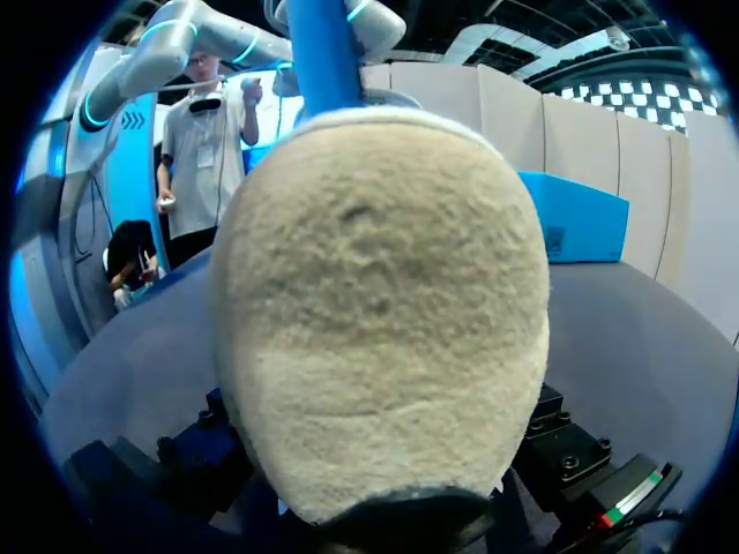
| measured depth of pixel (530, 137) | 152 centimeters |
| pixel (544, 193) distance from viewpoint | 29 centimeters |
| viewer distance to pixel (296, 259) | 4 centimeters |
